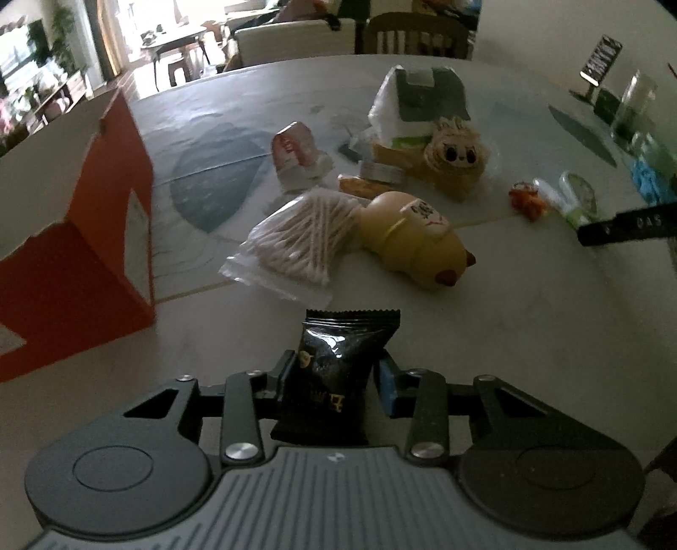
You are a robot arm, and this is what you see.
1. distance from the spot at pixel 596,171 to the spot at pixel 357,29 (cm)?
184.9 cm
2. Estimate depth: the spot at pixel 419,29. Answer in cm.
85.9 cm
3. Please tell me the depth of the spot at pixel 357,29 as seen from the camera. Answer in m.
1.496 m
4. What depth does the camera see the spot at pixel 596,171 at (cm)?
32.1 cm
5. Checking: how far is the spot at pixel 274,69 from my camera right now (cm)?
45.1 cm
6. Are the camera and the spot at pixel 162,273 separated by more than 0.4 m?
No
